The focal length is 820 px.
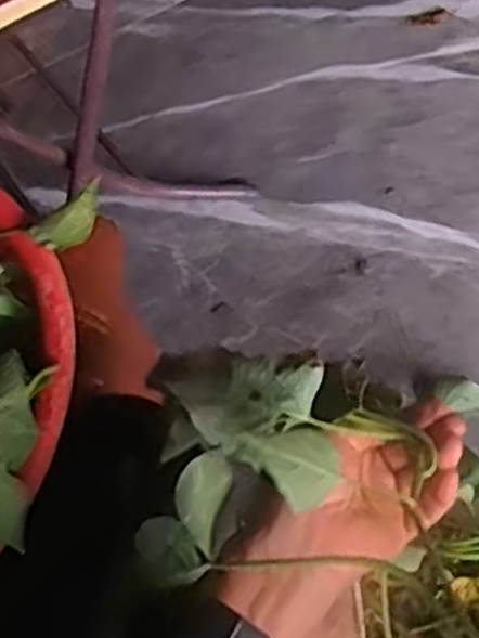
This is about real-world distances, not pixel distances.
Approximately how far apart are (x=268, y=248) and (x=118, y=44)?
0.371 m

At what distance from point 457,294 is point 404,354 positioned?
9.4 cm

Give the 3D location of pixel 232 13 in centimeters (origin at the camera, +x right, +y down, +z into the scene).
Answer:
(-1.1, -43.8, 114.7)

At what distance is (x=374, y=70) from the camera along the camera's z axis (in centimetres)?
109.4

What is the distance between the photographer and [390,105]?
41.69 inches

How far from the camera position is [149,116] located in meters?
1.067

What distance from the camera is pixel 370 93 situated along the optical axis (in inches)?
42.36

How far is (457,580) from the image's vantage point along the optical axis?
0.789m

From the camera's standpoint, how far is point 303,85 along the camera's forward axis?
1097 millimetres

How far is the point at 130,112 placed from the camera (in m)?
1.062

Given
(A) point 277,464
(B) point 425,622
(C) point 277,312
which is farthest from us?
(C) point 277,312

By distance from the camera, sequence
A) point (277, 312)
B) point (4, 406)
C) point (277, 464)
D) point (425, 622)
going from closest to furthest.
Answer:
point (277, 464) < point (4, 406) < point (425, 622) < point (277, 312)

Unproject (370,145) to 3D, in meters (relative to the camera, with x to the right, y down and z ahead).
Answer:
(0.169, -0.224, 1.038)

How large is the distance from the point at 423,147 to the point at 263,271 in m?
0.266

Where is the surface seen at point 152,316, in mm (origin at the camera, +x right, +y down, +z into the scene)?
(-98, -4, 965)

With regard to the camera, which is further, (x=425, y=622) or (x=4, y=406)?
(x=425, y=622)

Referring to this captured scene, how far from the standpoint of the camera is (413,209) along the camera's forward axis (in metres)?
0.994

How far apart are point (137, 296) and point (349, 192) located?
0.291 m

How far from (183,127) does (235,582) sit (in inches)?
30.44

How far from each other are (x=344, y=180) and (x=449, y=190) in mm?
133

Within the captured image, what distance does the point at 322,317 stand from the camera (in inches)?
37.58

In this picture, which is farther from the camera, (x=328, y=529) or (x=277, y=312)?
(x=277, y=312)
